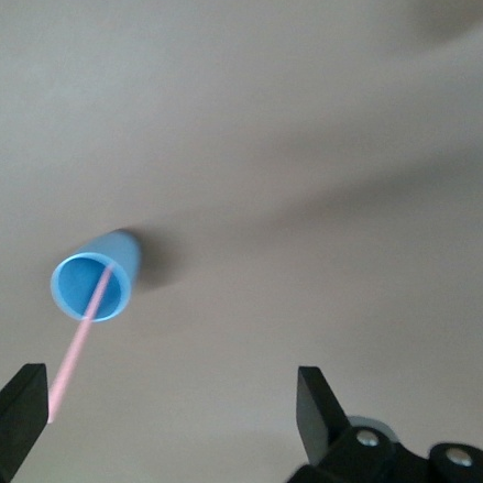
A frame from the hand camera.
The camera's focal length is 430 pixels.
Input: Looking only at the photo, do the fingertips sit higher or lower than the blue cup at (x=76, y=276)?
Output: In the photo, the fingertips appear lower than the blue cup at (x=76, y=276).
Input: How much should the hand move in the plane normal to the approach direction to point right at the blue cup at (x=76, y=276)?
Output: Move 13.3 cm to the left and 4.1 cm down.
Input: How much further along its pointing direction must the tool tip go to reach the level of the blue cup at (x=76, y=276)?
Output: It's 31.9 cm.
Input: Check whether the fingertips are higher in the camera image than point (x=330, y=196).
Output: No.
